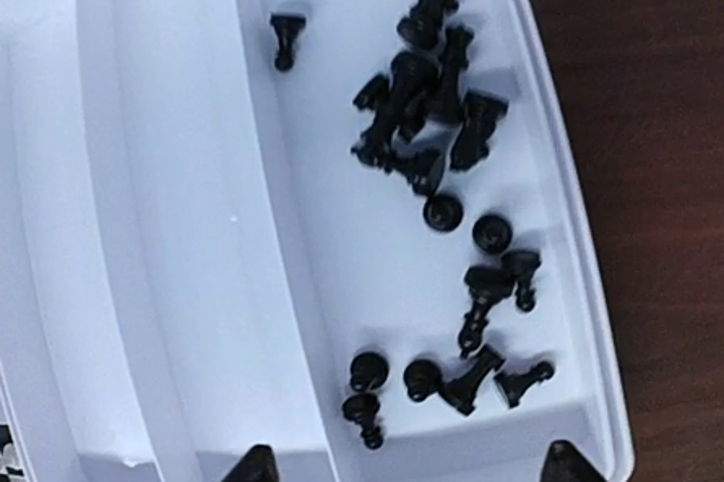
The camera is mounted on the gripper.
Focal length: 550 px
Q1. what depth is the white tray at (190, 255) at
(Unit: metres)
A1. 0.230 m

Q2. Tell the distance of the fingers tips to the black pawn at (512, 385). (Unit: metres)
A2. 0.120 m

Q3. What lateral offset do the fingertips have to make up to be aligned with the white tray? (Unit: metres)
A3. left by 0.096 m

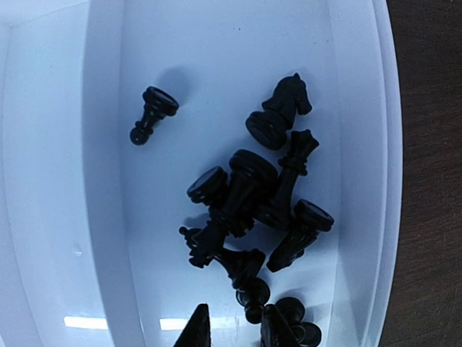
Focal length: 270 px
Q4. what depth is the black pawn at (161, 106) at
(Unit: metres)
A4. 0.103 m

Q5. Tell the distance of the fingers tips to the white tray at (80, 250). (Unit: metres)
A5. 0.083 m

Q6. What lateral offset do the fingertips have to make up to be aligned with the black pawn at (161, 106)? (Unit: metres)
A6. left by 0.030 m

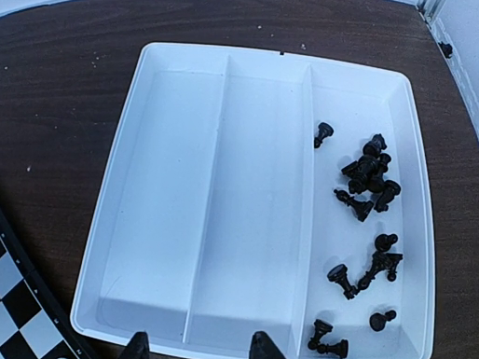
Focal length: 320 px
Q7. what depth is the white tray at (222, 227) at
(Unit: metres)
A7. 0.258 m

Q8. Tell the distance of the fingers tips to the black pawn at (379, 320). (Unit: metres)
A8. 0.193 m

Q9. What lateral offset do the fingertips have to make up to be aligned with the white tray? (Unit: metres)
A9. right by 0.020 m

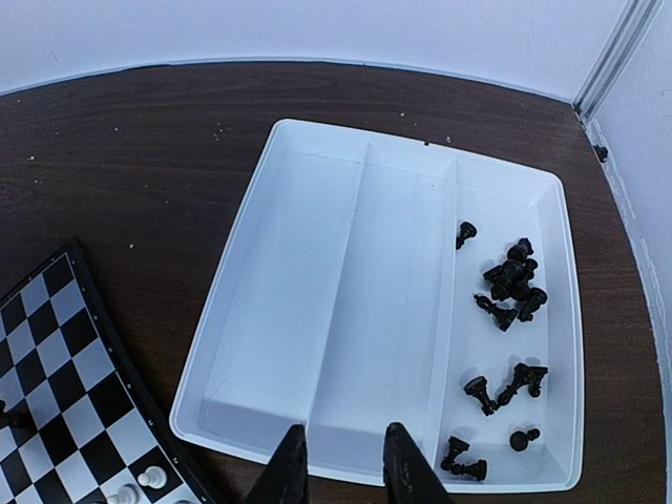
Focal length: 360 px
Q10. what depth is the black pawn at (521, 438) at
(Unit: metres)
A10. 0.208 m

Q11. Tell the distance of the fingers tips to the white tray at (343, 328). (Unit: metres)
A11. 0.165 m

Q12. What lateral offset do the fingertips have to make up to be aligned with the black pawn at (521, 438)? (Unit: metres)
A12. right by 0.127 m

